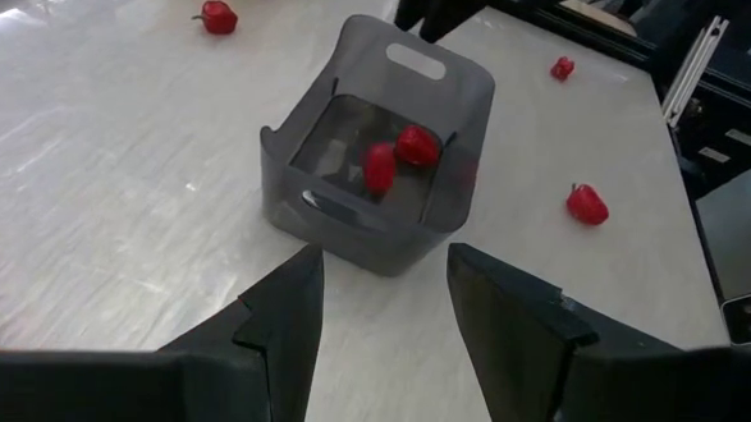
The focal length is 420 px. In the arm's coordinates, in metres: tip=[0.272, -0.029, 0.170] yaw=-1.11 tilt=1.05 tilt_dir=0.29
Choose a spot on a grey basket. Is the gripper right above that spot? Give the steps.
Grey basket: at (374, 95)
Where the gripper would land: (275, 409)
Error right in the image ≈ 0.061 m
Error up in the image ≈ 0.279 m
Image right, in the arm's axes = (cos(yaw), sin(yaw)) = (cos(-1.11), sin(-1.11)) = (0.445, -0.896)
Image up, in the arm's axes = (-sin(yaw), cos(yaw)) = (0.896, 0.445)
Move = error right × image right + error up × image up = 0.061 × (0.445, -0.896) + 0.279 × (0.896, 0.445) = (0.277, 0.069) m
New position = tip + move = (0.272, -0.029) + (0.277, 0.069) = (0.549, 0.040) m
Distance to move = √(0.277² + 0.069²) = 0.285 m
Lined up (within 0.02 m)? 0.285 ≥ 0.02, so no
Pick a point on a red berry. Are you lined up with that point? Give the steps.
Red berry: at (416, 145)
Where the gripper would land: (275, 409)
Error right in the image ≈ 0.095 m
Error up in the image ≈ 0.209 m
Image right, in the arm's axes = (cos(yaw), sin(yaw)) = (cos(-1.11), sin(-1.11)) = (0.445, -0.896)
Image up, in the arm's axes = (-sin(yaw), cos(yaw)) = (0.896, 0.445)
Move = error right × image right + error up × image up = 0.095 × (0.445, -0.896) + 0.209 × (0.896, 0.445) = (0.230, 0.008) m
New position = tip + move = (0.272, -0.029) + (0.230, 0.008) = (0.502, -0.021) m
Distance to move = √(0.230² + 0.008²) = 0.230 m
Lined up (within 0.02 m)? 0.230 ≥ 0.02, so no
